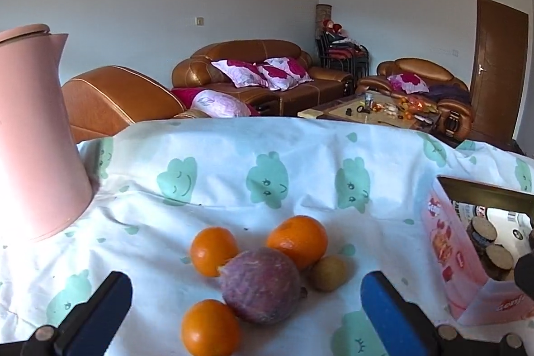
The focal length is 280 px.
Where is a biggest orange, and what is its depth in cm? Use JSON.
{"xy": [298, 241], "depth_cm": 18.3}
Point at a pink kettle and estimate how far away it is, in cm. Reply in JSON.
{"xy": [13, 139], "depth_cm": 18.9}
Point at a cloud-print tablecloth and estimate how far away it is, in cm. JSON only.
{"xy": [298, 166], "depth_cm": 28.3}
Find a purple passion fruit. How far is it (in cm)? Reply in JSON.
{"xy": [260, 286], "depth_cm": 14.6}
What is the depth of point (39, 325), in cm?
14.7
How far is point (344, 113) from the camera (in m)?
1.670
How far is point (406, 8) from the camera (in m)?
2.875
